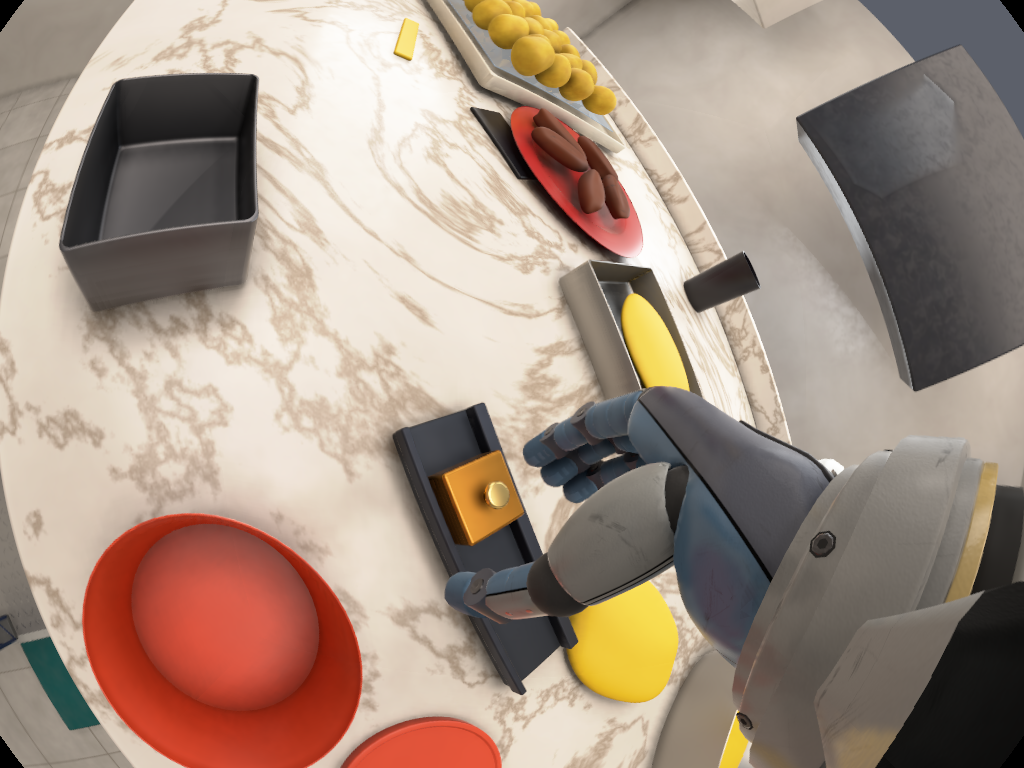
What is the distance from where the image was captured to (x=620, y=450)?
16.0 cm

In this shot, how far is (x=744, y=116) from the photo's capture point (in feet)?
4.054

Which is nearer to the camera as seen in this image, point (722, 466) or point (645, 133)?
point (722, 466)

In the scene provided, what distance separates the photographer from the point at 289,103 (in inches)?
10.76

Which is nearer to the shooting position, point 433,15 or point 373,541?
point 373,541

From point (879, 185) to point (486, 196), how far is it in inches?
44.84

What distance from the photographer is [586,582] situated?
0.076 m

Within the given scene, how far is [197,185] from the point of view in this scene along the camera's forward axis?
197mm

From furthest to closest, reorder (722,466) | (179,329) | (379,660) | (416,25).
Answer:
1. (416,25)
2. (379,660)
3. (179,329)
4. (722,466)

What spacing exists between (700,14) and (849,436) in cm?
232.6

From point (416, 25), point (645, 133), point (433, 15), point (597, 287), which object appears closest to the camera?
point (597, 287)

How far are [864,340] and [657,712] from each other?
1.696 meters

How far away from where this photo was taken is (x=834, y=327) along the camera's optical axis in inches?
48.36

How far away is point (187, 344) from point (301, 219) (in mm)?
144

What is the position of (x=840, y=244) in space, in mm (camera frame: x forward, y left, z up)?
(1119, -1450, 616)

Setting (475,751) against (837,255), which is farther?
(837,255)

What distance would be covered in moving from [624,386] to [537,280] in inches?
6.55

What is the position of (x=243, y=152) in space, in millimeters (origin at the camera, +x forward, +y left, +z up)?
(205, 215, 186)

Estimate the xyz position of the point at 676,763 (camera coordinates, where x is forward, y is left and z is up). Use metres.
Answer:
(0.294, -0.233, -0.537)

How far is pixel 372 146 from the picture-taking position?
0.334 metres

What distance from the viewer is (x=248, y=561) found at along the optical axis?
0.172 metres

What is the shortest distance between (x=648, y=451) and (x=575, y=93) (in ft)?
2.759

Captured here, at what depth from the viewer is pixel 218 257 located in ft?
0.572
